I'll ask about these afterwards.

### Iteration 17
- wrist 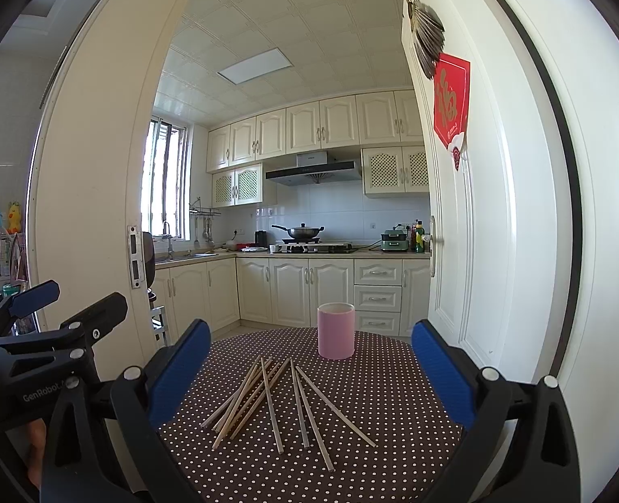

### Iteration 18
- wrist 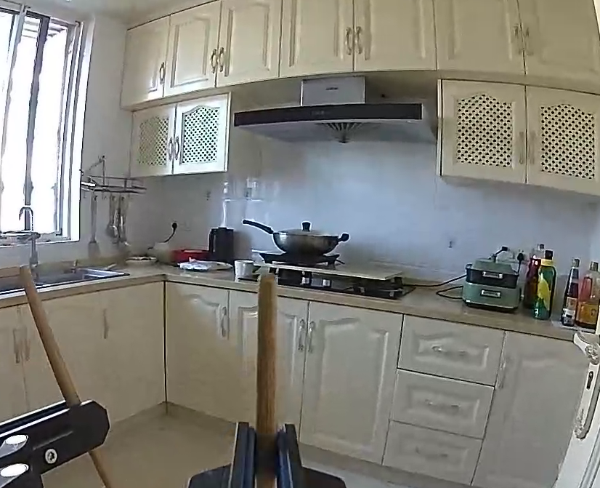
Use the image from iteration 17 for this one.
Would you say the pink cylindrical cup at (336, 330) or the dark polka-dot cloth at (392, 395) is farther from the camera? the pink cylindrical cup
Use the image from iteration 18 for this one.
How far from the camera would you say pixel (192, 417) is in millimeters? 2132 mm
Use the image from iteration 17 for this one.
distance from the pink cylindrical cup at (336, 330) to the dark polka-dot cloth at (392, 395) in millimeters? 180 mm
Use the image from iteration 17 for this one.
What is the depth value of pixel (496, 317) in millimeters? 395 mm
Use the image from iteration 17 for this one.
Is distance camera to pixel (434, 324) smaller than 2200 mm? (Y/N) Y
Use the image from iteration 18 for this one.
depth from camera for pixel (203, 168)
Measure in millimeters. 2371 mm
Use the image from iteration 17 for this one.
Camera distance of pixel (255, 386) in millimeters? 395 mm
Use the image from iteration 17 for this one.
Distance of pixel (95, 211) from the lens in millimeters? 357 mm
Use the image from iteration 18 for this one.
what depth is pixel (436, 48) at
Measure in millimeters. 1714 mm
